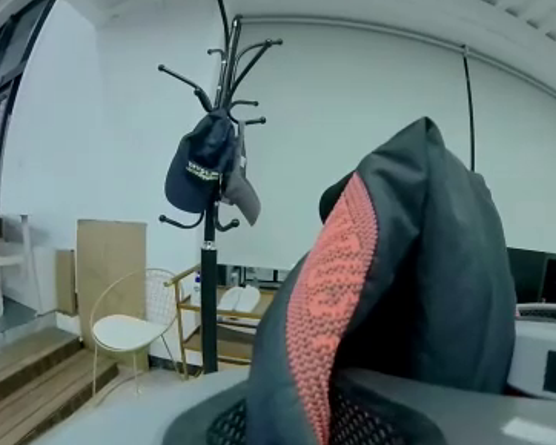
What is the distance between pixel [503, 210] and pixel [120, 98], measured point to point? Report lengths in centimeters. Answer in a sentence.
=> A string stretched from pixel [503, 210] to pixel [120, 98] would measure 289.7 cm.
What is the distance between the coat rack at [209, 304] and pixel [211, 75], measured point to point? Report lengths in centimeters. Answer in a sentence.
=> A string stretched from the coat rack at [209, 304] to pixel [211, 75] would measure 135.2 cm.
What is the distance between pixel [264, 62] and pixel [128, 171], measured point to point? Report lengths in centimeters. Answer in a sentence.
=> A string stretched from pixel [264, 62] to pixel [128, 171] would measure 118.2 cm.
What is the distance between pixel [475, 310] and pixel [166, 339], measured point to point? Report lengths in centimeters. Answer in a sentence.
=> A string stretched from pixel [475, 310] to pixel [166, 339] would measure 161.6 cm.
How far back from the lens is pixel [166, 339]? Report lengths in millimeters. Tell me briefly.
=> In camera coordinates, pixel [166, 339] has a depth of 1298 mm.
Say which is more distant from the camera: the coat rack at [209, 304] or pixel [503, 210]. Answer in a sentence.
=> When the coat rack at [209, 304] and pixel [503, 210] are compared by camera distance, the farther is pixel [503, 210].
